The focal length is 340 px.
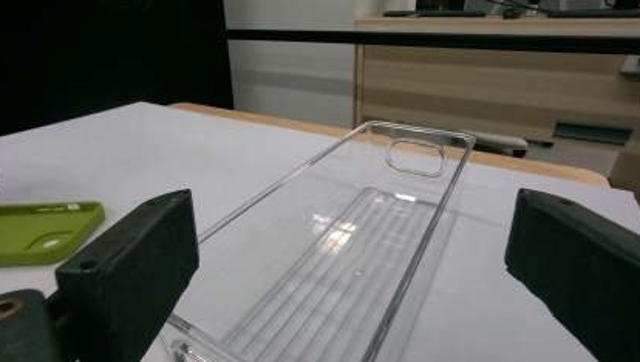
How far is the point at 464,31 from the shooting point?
3.912 feet

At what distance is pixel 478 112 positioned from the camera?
133.8cm

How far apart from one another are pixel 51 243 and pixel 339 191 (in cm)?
24.3

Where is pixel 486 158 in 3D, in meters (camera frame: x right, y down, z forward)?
(0.231, -0.031, 0.463)

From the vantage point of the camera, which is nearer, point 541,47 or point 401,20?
point 541,47

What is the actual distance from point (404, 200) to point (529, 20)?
116.4cm

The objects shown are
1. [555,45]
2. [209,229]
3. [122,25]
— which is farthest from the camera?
[122,25]

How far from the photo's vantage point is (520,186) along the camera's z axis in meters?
0.353

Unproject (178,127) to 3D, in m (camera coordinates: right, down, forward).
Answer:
(-0.231, -0.087, 0.547)

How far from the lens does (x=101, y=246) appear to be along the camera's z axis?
0.210 ft

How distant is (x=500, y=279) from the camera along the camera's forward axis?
0.232 metres

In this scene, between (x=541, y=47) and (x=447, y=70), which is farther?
(x=447, y=70)

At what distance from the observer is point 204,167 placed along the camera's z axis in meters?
0.408

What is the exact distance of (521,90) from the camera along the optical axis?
4.034 feet

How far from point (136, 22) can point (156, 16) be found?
9.8 cm

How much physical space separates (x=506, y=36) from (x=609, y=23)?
367mm

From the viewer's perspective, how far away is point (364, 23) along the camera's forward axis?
1.383m

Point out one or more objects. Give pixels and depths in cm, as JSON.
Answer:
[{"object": "tray", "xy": [357, 251], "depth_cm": 26.1}, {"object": "green case", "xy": [42, 228], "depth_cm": 29.5}]
